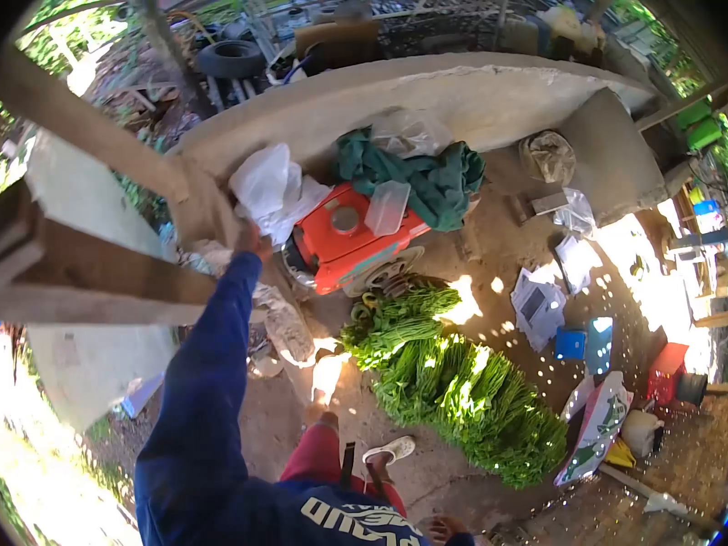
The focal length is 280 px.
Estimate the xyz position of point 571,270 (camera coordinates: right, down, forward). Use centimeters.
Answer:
(124.9, -3.2, 134.1)

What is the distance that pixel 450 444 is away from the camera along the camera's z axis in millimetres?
1163

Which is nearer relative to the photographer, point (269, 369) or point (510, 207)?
point (269, 369)

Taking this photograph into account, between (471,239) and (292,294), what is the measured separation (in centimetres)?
89.1

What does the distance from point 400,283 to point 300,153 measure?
23.95 inches

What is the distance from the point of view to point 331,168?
36.07 inches

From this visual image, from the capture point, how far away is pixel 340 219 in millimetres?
851

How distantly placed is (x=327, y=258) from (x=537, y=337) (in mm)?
1261

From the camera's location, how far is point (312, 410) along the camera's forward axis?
0.892 metres

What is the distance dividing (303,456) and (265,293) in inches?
23.27

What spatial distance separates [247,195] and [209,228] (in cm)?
16.6

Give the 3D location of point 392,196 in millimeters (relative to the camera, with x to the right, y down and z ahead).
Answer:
(85, -231, 817)

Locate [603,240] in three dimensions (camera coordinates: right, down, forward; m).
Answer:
(1.728, -0.262, 1.455)

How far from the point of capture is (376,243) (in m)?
0.840

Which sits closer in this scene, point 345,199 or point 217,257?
point 217,257

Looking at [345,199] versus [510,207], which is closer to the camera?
[345,199]

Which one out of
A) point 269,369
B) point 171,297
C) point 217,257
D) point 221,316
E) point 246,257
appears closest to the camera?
point 221,316

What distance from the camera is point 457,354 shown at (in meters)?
1.156

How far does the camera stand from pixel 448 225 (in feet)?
2.939

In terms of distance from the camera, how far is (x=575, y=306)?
1370 mm

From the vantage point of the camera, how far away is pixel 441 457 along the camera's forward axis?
4.002 feet

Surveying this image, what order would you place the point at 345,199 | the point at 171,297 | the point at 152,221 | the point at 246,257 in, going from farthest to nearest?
the point at 152,221 → the point at 345,199 → the point at 171,297 → the point at 246,257

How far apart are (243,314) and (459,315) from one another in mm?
1096
